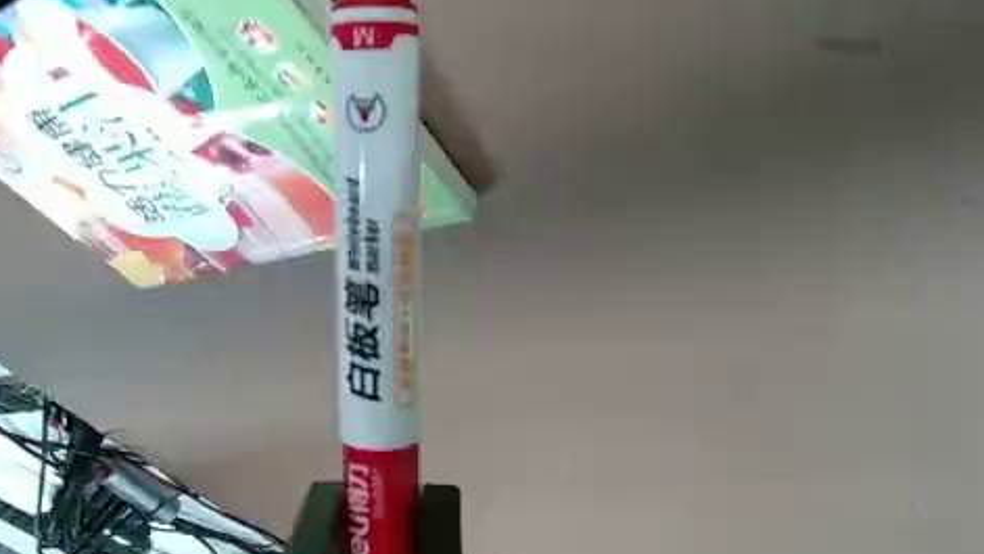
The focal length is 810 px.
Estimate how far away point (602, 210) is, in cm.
35.2
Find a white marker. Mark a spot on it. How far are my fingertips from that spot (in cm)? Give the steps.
Where the fingertips would meet: pixel (386, 525), depth: about 15.6 cm
White marker: pixel (377, 254), depth: about 12.4 cm
Ahead = object depth - fingertip depth = 12.4 - 15.6 = -3.2 cm
Right of the fingertips: about 0.0 cm
Down from the fingertips: about -5.2 cm
Distance = sqrt(ahead^2 + right^2 + down^2) = sqrt((-3.2)^2 + 0.0^2 + (-5.2)^2) = 6.1 cm
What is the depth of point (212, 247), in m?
0.44
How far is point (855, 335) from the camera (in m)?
0.37
